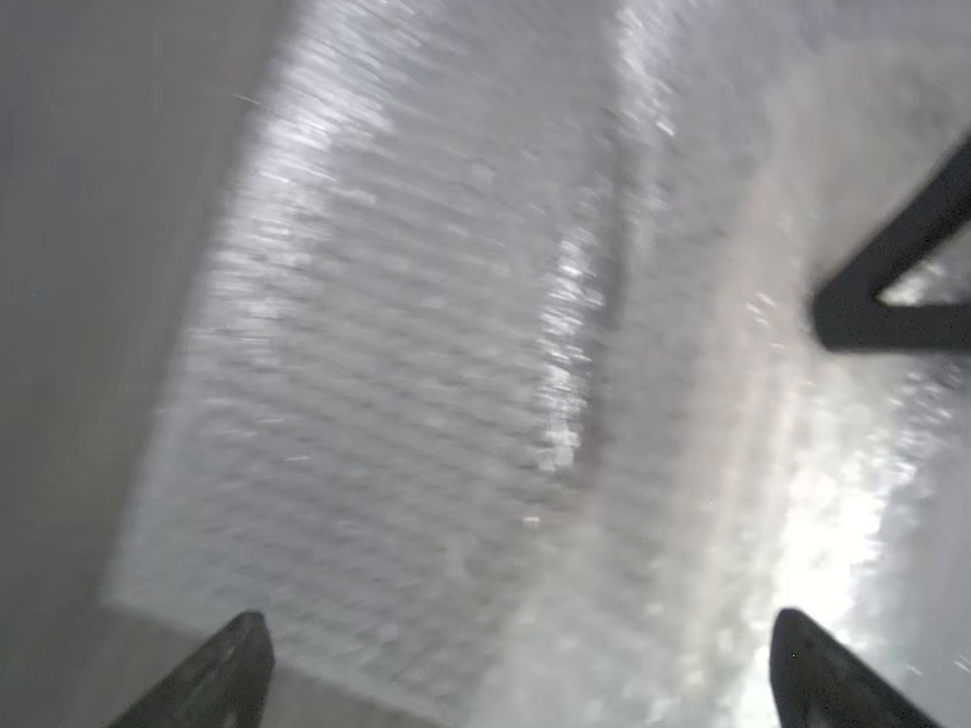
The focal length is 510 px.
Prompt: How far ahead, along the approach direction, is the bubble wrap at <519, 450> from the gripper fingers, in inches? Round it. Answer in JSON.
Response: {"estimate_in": 4}

